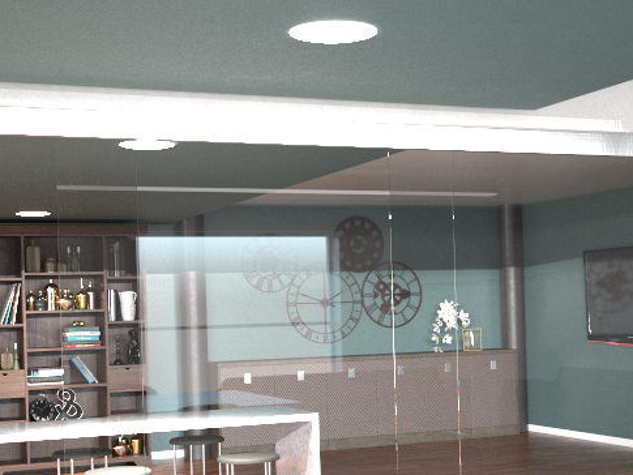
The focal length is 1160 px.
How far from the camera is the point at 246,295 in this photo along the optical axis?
14.1 feet

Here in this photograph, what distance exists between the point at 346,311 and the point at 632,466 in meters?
1.50

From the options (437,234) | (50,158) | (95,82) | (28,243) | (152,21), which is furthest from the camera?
(28,243)

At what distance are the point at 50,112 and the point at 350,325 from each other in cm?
134

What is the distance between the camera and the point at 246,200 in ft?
14.2

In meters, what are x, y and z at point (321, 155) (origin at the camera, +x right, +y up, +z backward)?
(0.02, 0.31, -4.45)

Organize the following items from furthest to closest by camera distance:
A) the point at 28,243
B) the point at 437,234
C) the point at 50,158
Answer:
1. the point at 28,243
2. the point at 50,158
3. the point at 437,234

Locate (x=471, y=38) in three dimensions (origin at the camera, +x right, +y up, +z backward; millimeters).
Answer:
(455, 580, -3400)

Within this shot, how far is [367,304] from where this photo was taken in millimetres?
4476

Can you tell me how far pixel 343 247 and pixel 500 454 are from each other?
108cm

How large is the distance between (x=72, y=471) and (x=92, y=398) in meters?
0.26

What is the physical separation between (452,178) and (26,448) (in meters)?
5.66

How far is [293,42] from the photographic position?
11.2ft

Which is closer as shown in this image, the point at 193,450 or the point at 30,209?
the point at 193,450

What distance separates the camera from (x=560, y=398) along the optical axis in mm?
4767

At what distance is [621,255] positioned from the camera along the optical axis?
4.92 m

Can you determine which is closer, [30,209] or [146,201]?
[146,201]

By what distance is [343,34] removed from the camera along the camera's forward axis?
3.27 m

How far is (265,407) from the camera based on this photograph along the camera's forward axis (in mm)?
4297

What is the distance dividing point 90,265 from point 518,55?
1.64m

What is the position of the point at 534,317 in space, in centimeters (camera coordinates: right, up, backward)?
(90, -33, -475)

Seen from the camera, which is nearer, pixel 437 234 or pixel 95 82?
pixel 95 82

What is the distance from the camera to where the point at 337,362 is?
4.41 m
